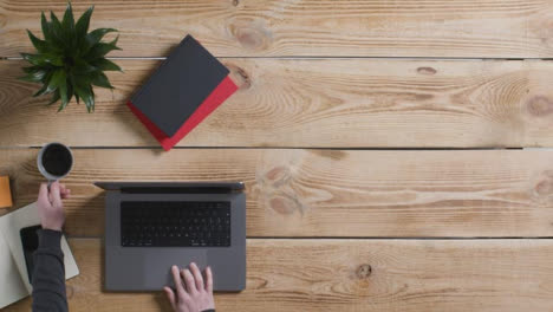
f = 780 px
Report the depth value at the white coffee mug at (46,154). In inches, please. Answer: 76.3 inches
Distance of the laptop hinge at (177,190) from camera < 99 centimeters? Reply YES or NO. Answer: NO
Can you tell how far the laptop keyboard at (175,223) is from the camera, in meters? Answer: 1.962 meters
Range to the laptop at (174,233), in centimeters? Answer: 196.2 centimeters
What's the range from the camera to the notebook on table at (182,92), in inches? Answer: 77.1 inches
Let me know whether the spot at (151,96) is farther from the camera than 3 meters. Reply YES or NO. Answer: NO
